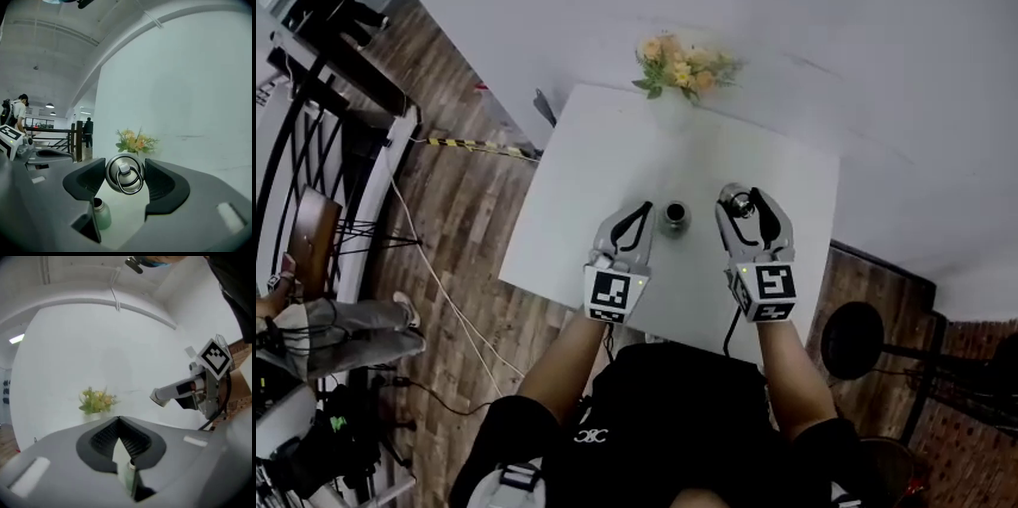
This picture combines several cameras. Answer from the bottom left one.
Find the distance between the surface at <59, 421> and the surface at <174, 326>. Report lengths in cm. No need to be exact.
The distance is about 205 centimetres.

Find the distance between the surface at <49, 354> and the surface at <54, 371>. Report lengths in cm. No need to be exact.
The distance is about 14 centimetres.

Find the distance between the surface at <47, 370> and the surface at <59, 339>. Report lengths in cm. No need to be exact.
The distance is about 26 centimetres.

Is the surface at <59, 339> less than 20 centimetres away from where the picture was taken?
No

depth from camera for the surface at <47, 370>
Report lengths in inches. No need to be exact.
13 inches.

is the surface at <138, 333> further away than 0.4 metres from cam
Yes

